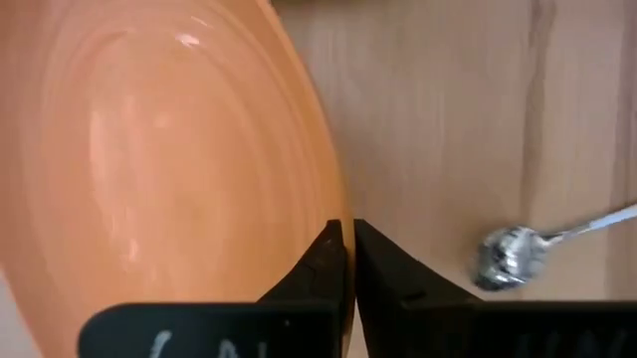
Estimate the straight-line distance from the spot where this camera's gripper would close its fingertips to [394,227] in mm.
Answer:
117

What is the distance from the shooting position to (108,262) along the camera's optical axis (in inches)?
6.79

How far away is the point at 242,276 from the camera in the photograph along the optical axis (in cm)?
14.6

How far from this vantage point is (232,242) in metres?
0.147

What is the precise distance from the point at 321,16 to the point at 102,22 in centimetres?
13.9

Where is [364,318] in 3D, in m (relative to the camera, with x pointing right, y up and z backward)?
(0.012, -0.037, -0.087)

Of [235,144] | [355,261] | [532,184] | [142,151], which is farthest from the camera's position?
[532,184]

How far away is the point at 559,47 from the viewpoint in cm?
19.2

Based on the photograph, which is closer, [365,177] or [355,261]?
[355,261]

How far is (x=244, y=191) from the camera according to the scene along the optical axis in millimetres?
142

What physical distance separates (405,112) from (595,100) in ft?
0.357

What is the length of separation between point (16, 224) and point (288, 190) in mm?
158

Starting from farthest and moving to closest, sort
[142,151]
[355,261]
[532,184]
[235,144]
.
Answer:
[532,184] > [142,151] > [235,144] > [355,261]

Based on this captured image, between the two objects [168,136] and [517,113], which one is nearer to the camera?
[168,136]

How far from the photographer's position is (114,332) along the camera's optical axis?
0.035 meters

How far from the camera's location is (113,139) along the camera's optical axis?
164 millimetres

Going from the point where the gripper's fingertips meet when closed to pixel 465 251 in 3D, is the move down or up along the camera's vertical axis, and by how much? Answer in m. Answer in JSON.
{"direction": "down", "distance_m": 0.026}

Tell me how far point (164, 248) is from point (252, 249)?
5.2cm

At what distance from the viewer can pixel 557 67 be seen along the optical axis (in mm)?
192

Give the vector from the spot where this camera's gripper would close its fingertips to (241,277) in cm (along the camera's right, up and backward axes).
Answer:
(-4.6, -2.5, -3.6)

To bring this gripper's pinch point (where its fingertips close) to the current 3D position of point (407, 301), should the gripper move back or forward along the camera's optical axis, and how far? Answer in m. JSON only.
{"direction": "back", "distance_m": 0.051}

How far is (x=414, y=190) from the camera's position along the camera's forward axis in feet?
0.706

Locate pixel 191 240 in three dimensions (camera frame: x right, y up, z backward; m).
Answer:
(-0.063, -0.028, -0.156)

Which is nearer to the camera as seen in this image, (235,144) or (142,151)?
(235,144)

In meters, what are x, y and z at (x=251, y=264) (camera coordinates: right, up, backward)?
(-0.031, -0.037, -0.144)

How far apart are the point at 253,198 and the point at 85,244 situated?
0.109m

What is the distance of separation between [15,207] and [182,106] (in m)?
0.116
